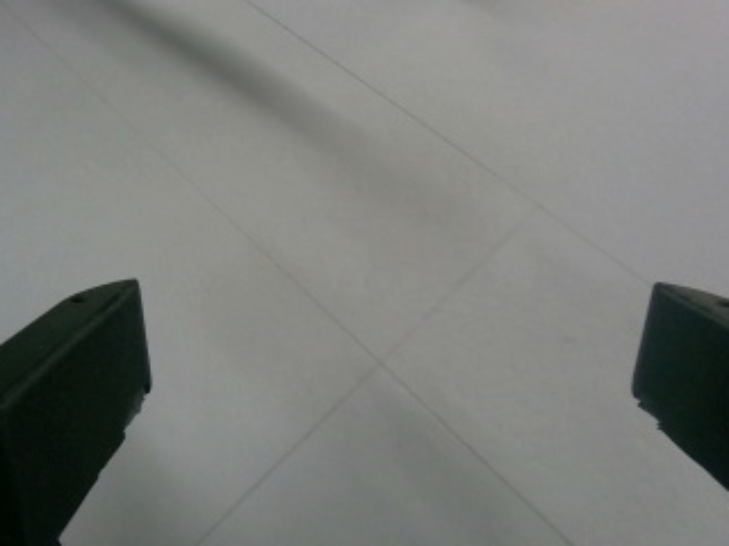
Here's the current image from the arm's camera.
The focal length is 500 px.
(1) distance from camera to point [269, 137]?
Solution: 21.7 centimeters
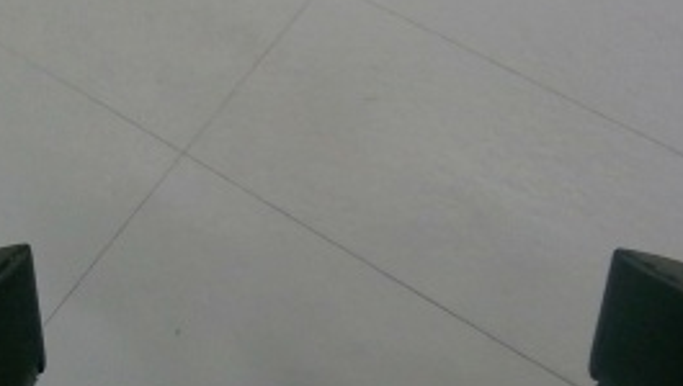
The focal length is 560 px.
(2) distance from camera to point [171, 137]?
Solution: 18.9 centimeters
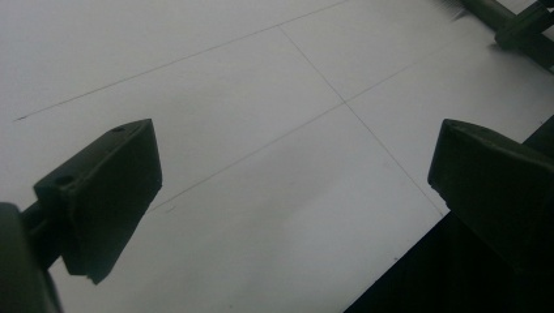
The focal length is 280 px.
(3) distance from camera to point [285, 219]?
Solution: 17.3 centimeters
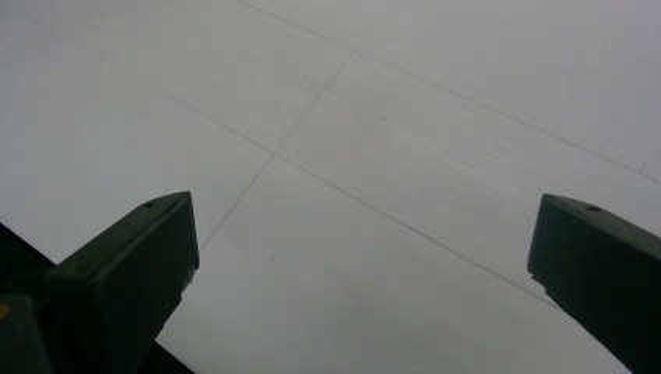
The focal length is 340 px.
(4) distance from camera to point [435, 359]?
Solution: 15.3 centimeters
